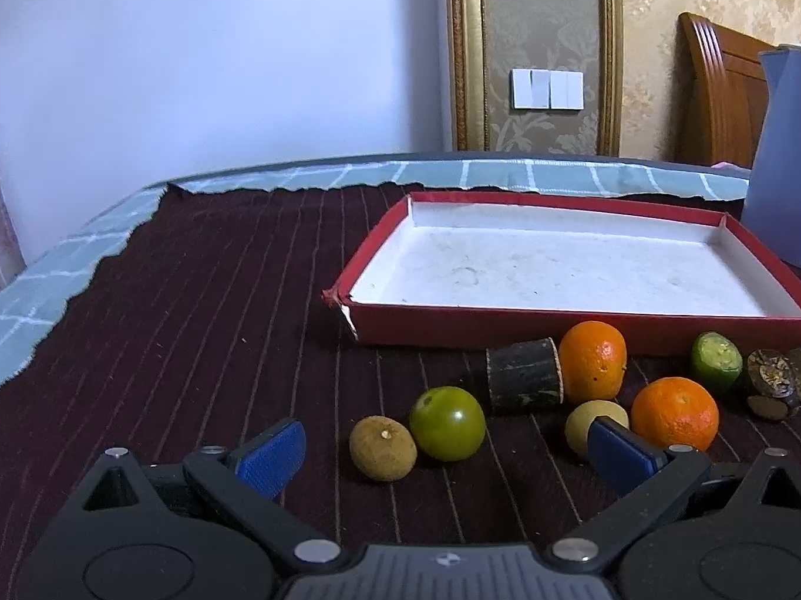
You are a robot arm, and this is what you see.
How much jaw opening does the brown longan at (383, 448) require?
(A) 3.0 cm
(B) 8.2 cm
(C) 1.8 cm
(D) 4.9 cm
A
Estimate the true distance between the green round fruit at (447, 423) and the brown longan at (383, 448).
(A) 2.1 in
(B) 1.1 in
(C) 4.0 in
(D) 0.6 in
B
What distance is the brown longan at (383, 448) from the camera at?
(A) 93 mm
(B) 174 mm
B
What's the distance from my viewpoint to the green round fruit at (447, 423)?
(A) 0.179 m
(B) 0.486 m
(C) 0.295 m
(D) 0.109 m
A
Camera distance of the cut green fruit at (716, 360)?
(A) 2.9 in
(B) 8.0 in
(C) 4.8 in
B
